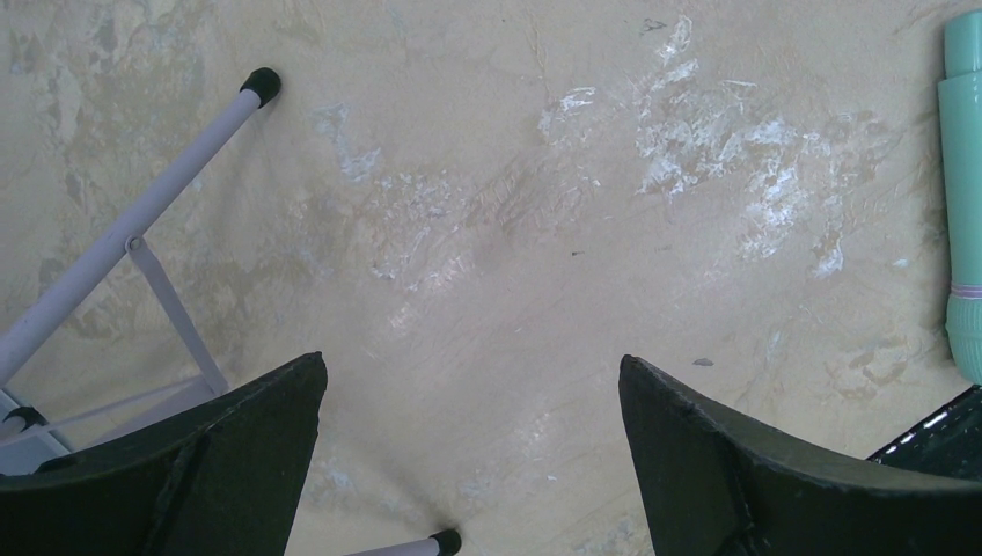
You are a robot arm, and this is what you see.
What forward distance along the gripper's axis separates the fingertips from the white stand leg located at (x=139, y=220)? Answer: Approximately 0.115m.
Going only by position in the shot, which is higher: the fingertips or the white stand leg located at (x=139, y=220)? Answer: The white stand leg located at (x=139, y=220).
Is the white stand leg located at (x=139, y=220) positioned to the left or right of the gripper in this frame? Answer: Left.
